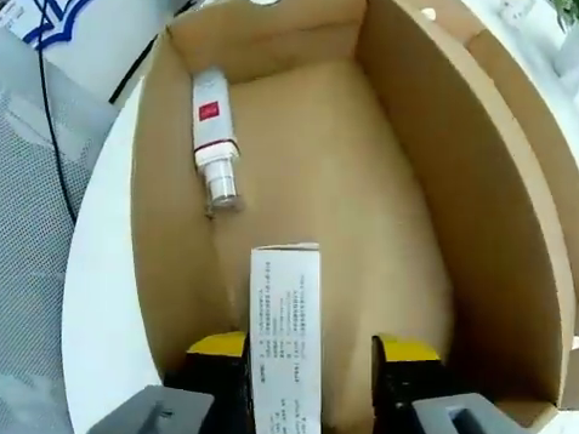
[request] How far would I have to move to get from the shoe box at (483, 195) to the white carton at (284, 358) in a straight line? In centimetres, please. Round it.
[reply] Around 12 centimetres, point to point.
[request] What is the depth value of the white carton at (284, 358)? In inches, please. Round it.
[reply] It's about 3 inches away.
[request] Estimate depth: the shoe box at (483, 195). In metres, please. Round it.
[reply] Around 0.10 metres.
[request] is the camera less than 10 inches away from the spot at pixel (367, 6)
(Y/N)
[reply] Y
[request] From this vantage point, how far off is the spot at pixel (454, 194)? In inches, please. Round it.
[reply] 5 inches from the camera.
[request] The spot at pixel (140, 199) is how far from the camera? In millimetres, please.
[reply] It's roughly 91 millimetres from the lens.
